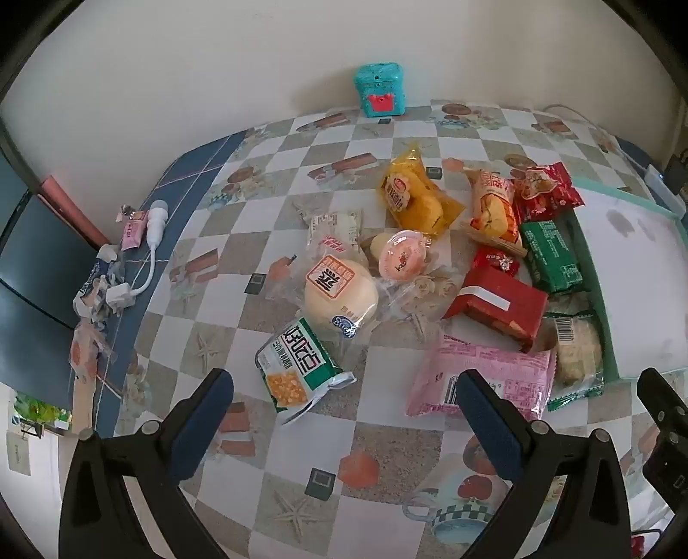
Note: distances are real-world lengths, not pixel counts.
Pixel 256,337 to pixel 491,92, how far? About 0.55 m.
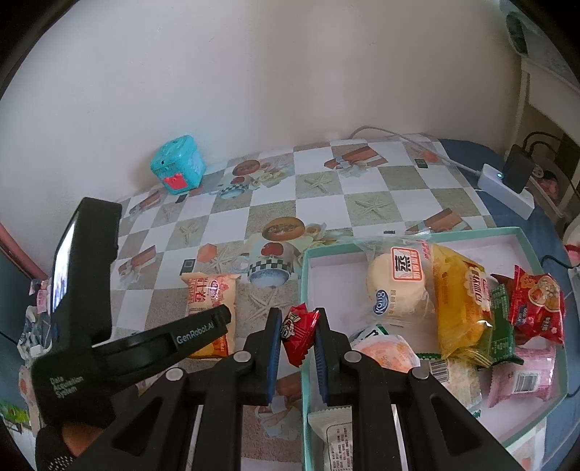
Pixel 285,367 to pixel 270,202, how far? About 0.22 m.
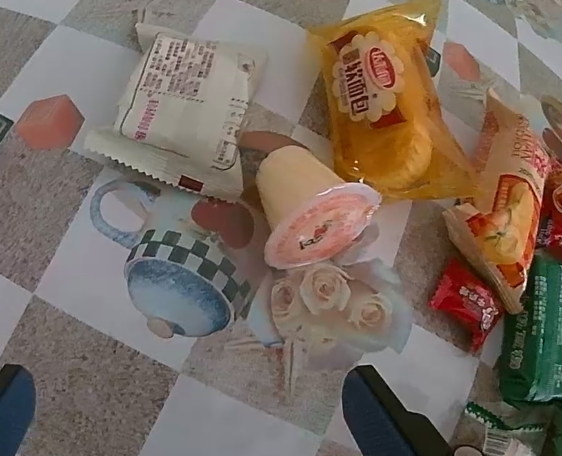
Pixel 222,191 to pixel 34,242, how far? About 0.08 m.
